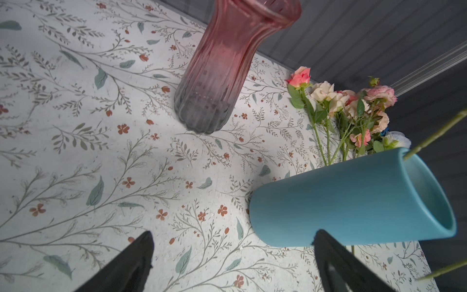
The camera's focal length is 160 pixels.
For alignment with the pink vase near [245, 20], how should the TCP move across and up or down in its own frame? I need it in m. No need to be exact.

The gripper should go 0.01 m right and 0.12 m up.

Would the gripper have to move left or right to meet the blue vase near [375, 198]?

It's right for the blue vase near [375, 198].

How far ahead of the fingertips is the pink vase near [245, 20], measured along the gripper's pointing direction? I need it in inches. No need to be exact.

The pink vase near [245, 20]: 5 in.

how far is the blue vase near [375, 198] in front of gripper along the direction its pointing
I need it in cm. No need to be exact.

It's 4 cm.

